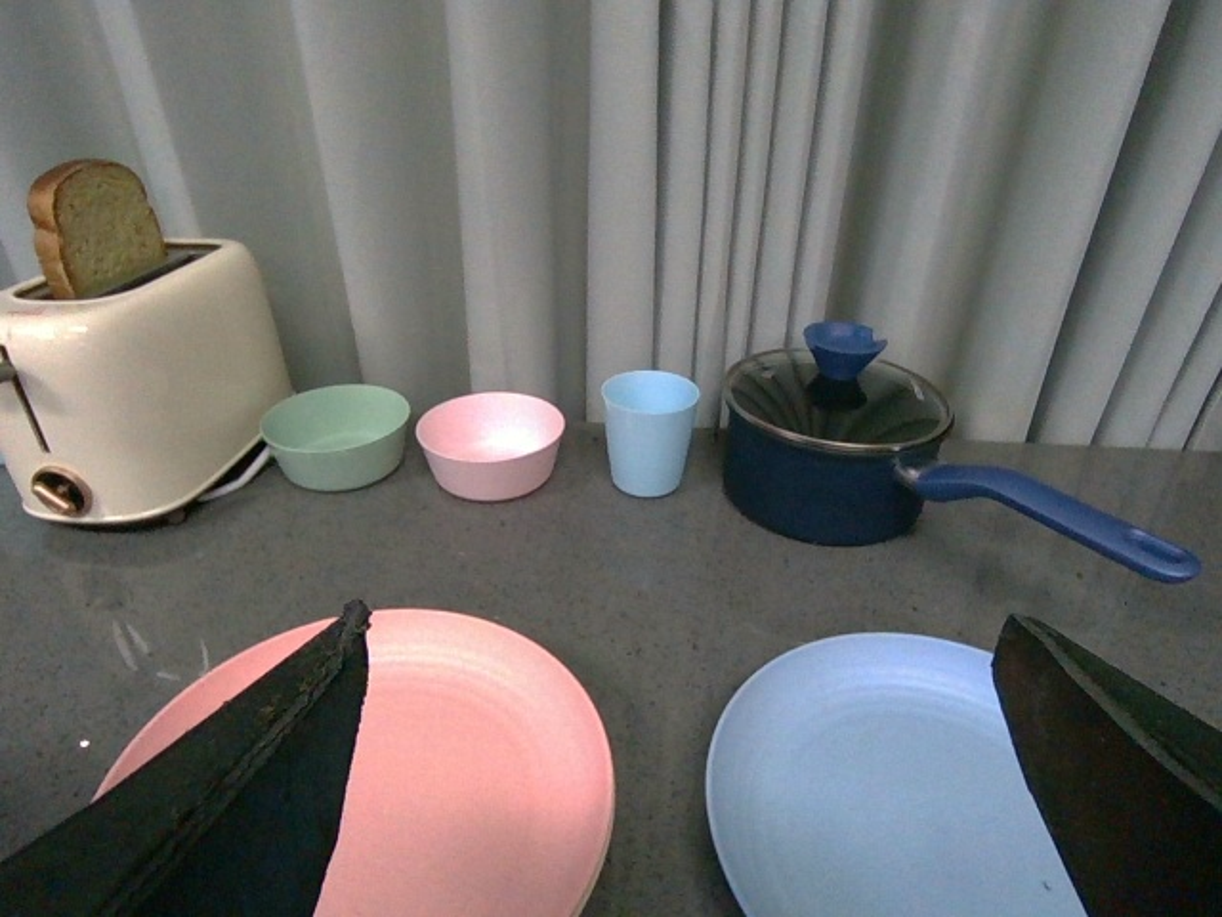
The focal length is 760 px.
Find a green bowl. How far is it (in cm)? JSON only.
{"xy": [363, 419], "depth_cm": 65.9}
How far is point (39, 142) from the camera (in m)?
0.593
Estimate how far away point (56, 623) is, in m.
0.465
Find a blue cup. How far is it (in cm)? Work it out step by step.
Pixel: (642, 457)
Opposite edges: (650, 371), (650, 495)
Size in the image = 495 - 371 = 124 px
Physical size ≈ 10.2 cm
Distance = focal length × physical size / size in the image = 760 × 10.2 / 124 = 62.5 cm
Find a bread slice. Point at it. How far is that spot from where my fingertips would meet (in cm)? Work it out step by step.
Where the fingertips would meet: at (671, 638), depth ≈ 10.0 cm
Bread slice: at (90, 211), depth ≈ 52.0 cm
Ahead = object depth - fingertip depth = 52.0 - 10.0 = 42.0 cm
Right of the fingertips ≈ -36.8 cm
Down from the fingertips ≈ -20.0 cm
Total distance = √(ahead² + right² + down²) = √(42.0² + (-36.8)² + (-20.0)²) = 59.3 cm
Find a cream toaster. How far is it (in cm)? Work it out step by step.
Pixel: (138, 390)
Opposite edges: (110, 293), (173, 514)
Size in the image = √((173 - 110)² + (514 - 293)²) = 230 px
Physical size ≈ 15.6 cm
Distance = focal length × physical size / size in the image = 760 × 15.6 / 230 = 51.5 cm
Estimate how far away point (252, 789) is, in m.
0.073
